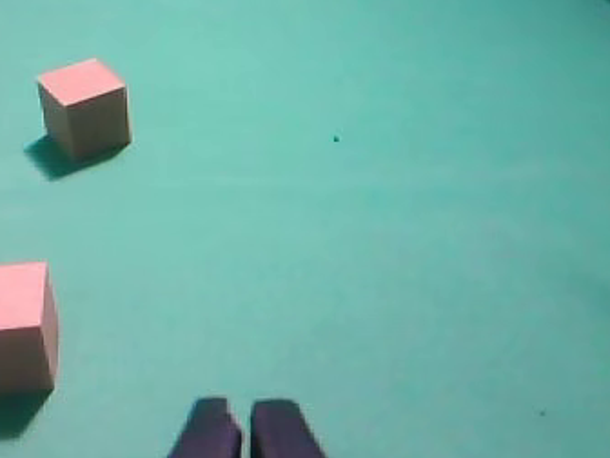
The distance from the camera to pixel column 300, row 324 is 315 millimetres.
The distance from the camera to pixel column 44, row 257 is 341 millimetres.
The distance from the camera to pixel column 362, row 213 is 366 millimetres.
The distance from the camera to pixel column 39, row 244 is 346 millimetres.
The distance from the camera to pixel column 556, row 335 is 315 millimetres.
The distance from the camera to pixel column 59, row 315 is 317 millimetres.
